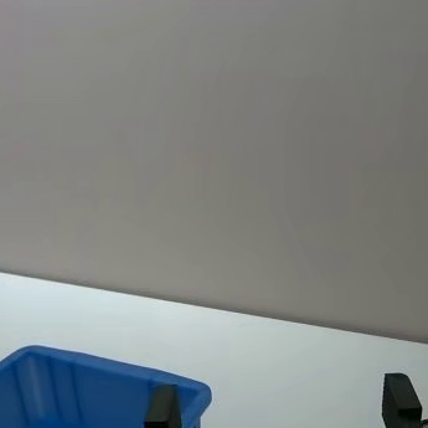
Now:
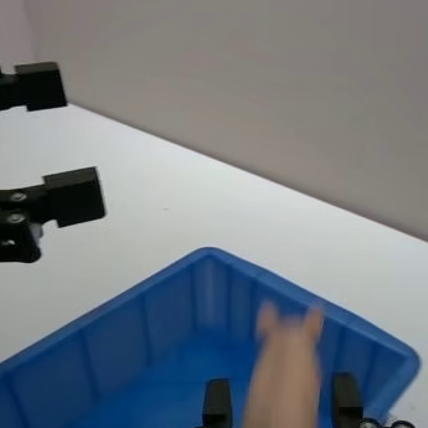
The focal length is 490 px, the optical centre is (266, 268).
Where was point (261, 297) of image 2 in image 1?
[80, 377]
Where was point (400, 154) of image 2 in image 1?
[192, 245]
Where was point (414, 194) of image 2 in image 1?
[211, 275]
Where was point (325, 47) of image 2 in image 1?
[114, 172]
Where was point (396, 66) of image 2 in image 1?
[172, 179]
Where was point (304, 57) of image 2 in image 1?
[99, 182]
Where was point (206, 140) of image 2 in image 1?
[25, 264]
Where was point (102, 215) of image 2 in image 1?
out of view
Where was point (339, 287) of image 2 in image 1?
[159, 361]
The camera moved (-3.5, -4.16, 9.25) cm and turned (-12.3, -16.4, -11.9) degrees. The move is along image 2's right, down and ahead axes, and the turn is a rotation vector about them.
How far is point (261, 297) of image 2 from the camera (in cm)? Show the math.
Match in image 1: (80, 377)
Lens distortion: small
Without the rotation = (80, 377) rotated by (12.3, 16.4, 11.9) degrees = (224, 243)
Shift in y = 243 - 297 = -54 px
Pixels from centre = 243 - 268 = -25 px
Depth = (focal length · move down - pixels from centre · move ahead) / shift = (490 · (-4.16) - (-25) · 9.25) / (-54) = (-2038.4 - (-231.25)) / (-54) = -1807.15 / (-54) = 33.5 cm
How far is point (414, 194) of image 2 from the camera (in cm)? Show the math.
Match in image 1: (211, 275)
Lens distortion: small
Without the rotation = (211, 275) rotated by (12.3, 16.4, 11.9) degrees = (363, 171)
Shift in x = 363 - 414 = -51 px
Pixels from centre = 363 - 266 = 97 px
Depth = (focal length · move right - pixels from centre · move ahead) / shift = (490 · (-3.5) - 97 · 9.25) / (-51) = (-1715 - 897.25) / (-51) = -2612.25 / (-51) = 51.2 cm
